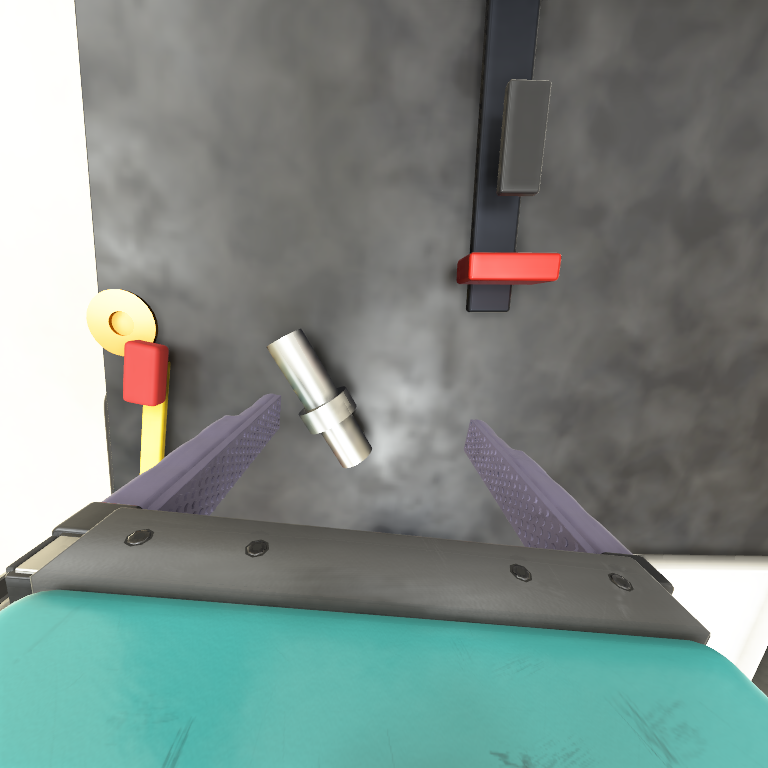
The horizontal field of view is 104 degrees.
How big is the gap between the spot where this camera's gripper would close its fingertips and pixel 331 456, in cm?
9.6

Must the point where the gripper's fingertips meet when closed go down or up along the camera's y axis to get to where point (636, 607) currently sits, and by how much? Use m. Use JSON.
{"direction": "down", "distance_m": 0.020}

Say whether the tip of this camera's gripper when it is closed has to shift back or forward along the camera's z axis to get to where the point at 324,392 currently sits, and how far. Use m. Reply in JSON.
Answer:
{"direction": "forward", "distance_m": 0.024}

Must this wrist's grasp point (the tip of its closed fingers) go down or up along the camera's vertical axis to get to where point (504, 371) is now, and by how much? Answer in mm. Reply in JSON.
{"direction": "up", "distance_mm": 38}

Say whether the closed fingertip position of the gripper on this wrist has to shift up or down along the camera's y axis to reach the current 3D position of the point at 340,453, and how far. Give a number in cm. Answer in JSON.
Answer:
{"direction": "down", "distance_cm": 2.9}

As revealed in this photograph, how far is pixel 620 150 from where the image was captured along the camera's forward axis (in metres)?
0.23

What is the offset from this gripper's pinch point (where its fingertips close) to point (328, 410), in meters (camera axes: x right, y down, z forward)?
(-0.036, -0.007, 0.019)

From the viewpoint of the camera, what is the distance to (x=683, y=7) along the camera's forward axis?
0.21m

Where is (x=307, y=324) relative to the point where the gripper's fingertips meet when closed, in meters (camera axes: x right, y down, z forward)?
(-0.058, -0.077, 0.045)

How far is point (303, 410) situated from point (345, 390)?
0.129 ft

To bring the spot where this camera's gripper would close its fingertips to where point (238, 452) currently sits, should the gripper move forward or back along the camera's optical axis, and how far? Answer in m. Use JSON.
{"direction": "back", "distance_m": 0.070}

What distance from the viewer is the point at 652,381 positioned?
0.27 m

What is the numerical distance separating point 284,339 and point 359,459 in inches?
4.35

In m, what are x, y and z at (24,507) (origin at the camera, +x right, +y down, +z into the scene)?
(-1.507, 0.518, 1.255)

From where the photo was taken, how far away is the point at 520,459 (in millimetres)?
152

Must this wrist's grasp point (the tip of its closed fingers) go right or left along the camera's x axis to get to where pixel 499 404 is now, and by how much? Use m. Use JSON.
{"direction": "right", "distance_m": 0.112}

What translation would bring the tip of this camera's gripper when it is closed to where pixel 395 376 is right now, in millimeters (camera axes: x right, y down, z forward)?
(16, -34, 58)

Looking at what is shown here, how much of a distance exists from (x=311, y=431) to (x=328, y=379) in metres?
0.04

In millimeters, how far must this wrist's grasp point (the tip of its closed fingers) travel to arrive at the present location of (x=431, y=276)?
129

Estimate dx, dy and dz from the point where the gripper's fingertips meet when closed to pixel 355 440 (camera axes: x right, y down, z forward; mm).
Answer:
(-17, 18, 35)
